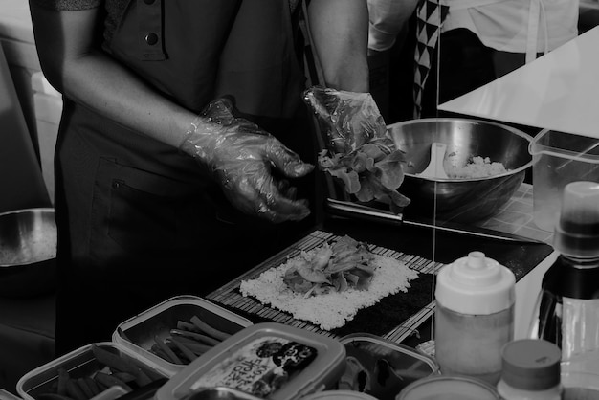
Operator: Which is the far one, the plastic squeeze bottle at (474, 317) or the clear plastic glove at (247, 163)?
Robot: Probably the clear plastic glove.
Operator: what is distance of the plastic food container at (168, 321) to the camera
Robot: It's about 150 cm away.
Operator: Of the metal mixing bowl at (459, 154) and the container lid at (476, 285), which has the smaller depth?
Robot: It's the container lid.
